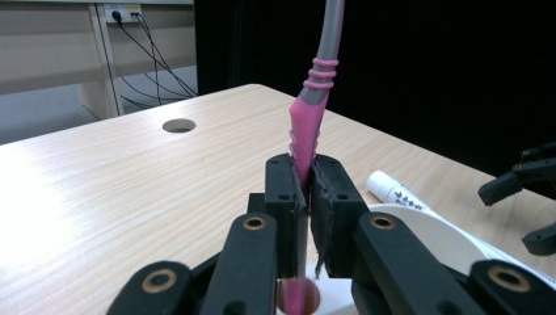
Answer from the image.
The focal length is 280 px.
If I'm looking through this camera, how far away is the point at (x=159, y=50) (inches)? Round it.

~64 inches

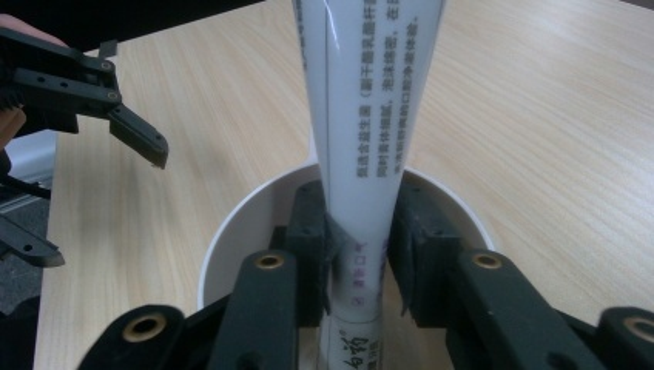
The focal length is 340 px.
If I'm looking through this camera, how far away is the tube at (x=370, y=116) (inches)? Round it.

~2 inches

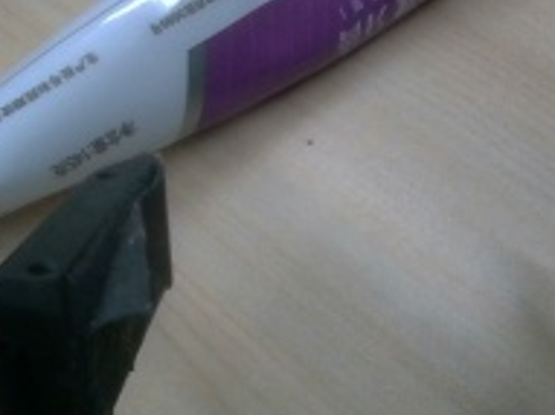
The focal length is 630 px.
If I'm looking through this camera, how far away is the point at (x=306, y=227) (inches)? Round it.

~5 inches

